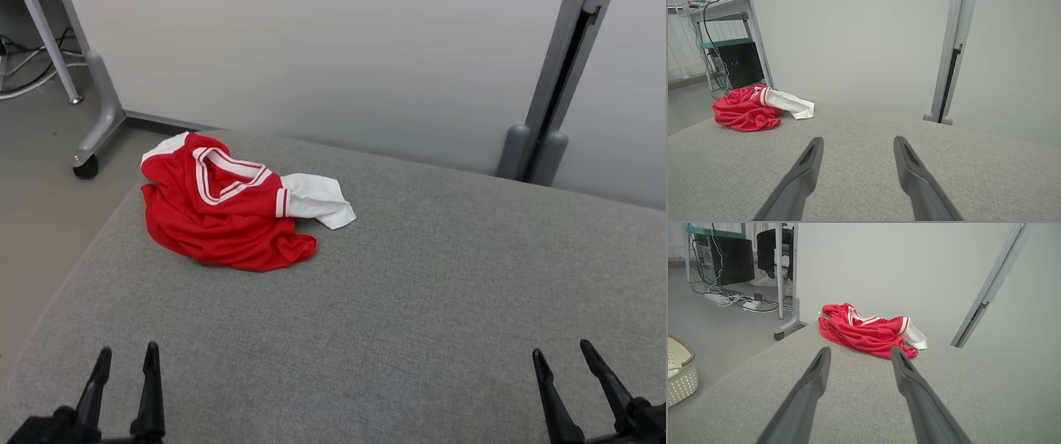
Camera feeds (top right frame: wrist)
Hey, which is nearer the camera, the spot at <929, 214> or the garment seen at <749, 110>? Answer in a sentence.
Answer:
Of the spot at <929, 214> and the garment seen at <749, 110>, the lower depth value goes to the spot at <929, 214>.
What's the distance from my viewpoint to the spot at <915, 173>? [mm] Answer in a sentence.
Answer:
Looking through the camera, the spot at <915, 173> is about 81 mm away.
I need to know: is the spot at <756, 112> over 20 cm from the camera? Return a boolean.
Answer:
True
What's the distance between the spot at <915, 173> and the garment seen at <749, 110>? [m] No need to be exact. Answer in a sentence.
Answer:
The spot at <915, 173> and the garment seen at <749, 110> are 0.41 m apart.
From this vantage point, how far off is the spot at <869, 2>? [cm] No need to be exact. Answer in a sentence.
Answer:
The spot at <869, 2> has a depth from the camera of 68 cm.
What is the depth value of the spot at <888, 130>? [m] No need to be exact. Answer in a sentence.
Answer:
Seen from the camera, the spot at <888, 130> lies at a depth of 0.37 m.
